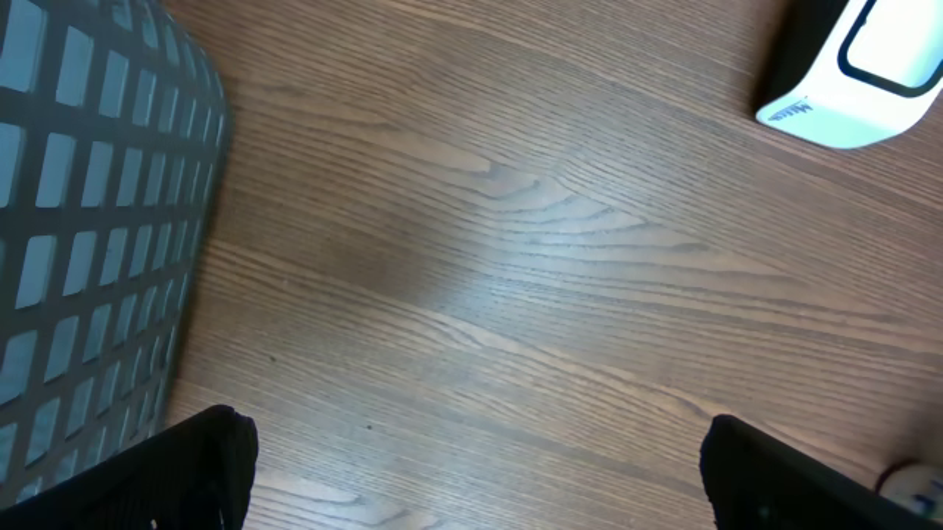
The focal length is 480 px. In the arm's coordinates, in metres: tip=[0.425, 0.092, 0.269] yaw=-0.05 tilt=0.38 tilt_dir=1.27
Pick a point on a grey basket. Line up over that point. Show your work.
Grey basket: at (115, 112)
Going straight down, the gripper lands at: (437, 278)
Offset right in the image ≈ -0.131 m
Offset up in the image ≈ 0.085 m
Image right, in the arm's axes = (cos(yaw), sin(yaw)) = (cos(-0.05), sin(-0.05)) = (0.999, -0.050)
Image up, in the arm's axes = (-sin(yaw), cos(yaw)) = (0.050, 0.999)
Move = offset right × image right + offset up × image up = -0.131 × (0.999, -0.050) + 0.085 × (0.050, 0.999) = (-0.127, 0.091) m
New position = tip + move = (0.425, 0.092) + (-0.127, 0.091) = (0.298, 0.183) m
Length of the move = √((-0.127)² + 0.091²) = 0.156 m
Lined up to begin with (within 0.02 m)? 0.156 ≥ 0.02, so no
